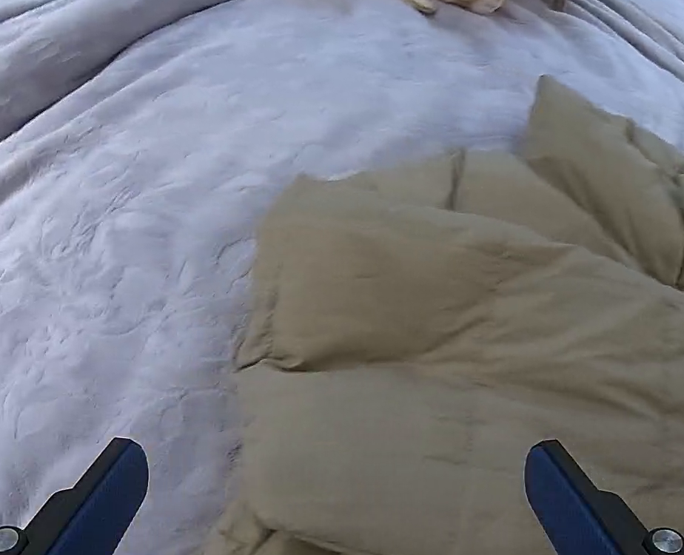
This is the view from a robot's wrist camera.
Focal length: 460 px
The range from the camera to the point at column 369, row 29 is 43.2 centimetres.
The direct distance between the lilac bedspread located at column 33, row 219 and the large tan puffer jacket located at column 478, row 383 works out to 31.5 centimetres.
Checking the point at column 446, row 260 against the large tan puffer jacket located at column 478, row 383, the farther from the camera turns out to be the point at column 446, row 260.
The point at column 86, row 250 lies at a distance from the point at column 369, row 29 of about 35.4 centimetres.
The distance from the camera to the lilac bedspread located at column 33, row 219 comes out to 28.1 centimetres.
The point at column 414, row 170 sits 24.9 centimetres from the camera.
Going straight from the point at column 609, row 11 to the point at column 527, row 207 covers 57.4 centimetres.
The extra depth of the point at column 609, row 11 over the point at column 394, row 282 is 32.1 centimetres.
